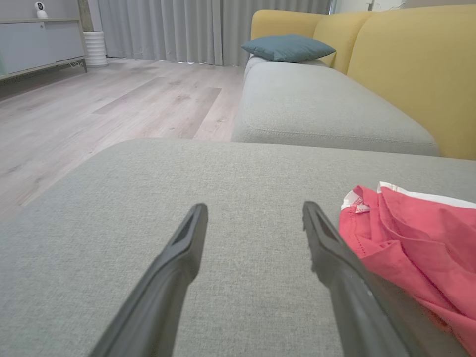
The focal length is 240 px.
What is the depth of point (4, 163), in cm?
100.6
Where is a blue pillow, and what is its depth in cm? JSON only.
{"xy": [288, 47], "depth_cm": 152.3}
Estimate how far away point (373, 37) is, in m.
1.160
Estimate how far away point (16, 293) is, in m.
0.190
